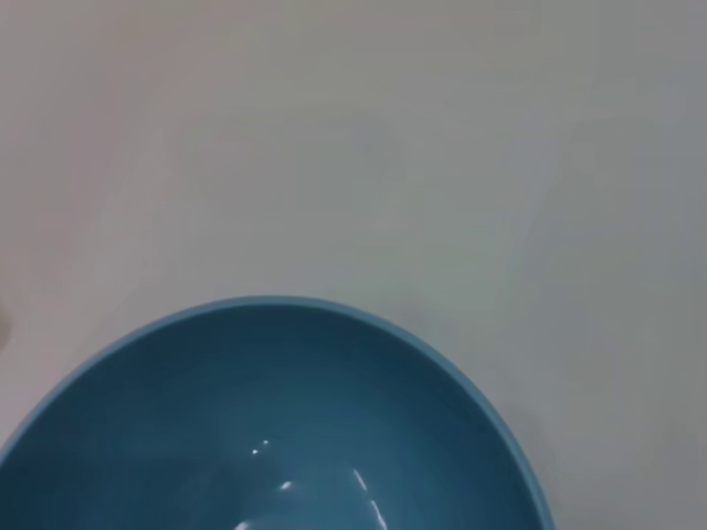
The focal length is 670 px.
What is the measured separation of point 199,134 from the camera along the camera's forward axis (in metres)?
0.319

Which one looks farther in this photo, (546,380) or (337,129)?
(337,129)

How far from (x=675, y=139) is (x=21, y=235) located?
29.0 cm

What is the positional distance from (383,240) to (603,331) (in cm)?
9.3

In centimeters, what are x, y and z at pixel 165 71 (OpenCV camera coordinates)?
(-10.0, -10.0, 34.3)

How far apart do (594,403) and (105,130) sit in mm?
250

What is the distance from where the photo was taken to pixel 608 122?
0.999 ft

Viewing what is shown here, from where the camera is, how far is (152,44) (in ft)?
1.162

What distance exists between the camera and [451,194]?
29.0 cm

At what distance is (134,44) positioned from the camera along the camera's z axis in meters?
0.355

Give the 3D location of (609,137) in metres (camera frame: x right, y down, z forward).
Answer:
(0.110, -0.057, 0.300)

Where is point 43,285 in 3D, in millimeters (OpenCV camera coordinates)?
(-133, 8, 283)

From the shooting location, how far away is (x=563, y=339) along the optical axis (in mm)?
251

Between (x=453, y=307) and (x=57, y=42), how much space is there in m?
0.259

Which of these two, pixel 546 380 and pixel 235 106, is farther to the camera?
pixel 235 106

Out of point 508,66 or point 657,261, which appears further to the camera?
point 508,66

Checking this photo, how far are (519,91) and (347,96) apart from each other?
0.082m

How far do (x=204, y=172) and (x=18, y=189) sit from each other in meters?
0.086

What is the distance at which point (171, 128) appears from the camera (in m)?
0.322

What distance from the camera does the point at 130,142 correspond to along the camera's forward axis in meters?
0.319

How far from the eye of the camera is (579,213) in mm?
280
